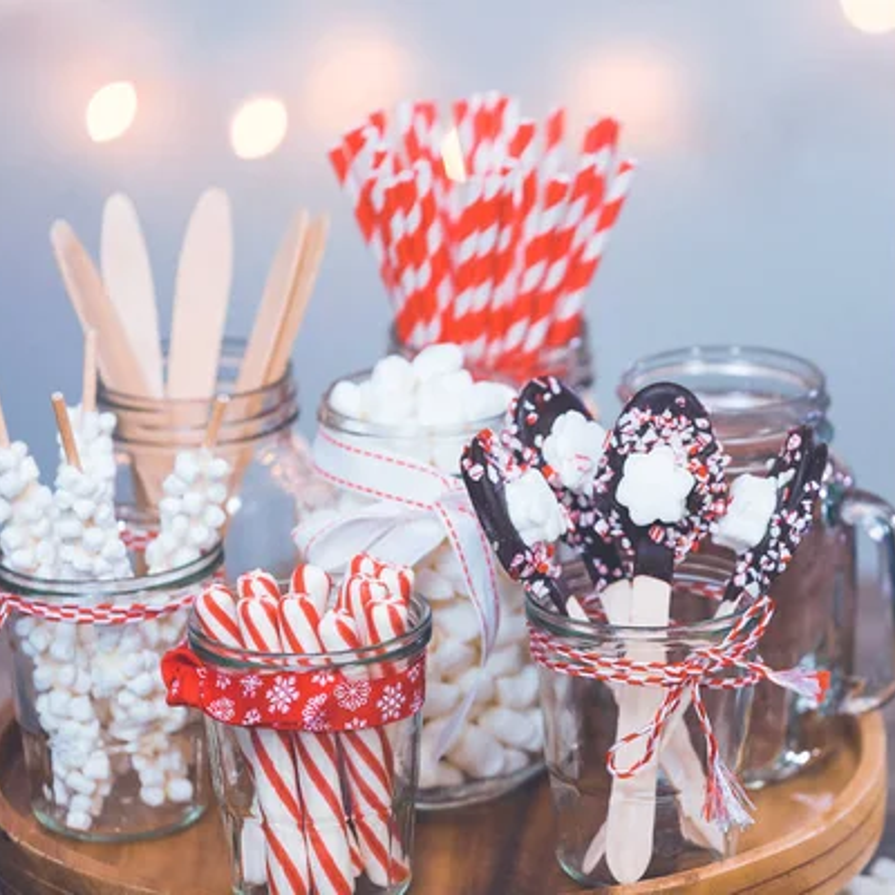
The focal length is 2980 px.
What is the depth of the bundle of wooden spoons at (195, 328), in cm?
112.8
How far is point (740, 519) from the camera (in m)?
1.00
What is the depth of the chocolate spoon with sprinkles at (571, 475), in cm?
100.0
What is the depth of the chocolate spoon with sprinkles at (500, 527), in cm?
98.8
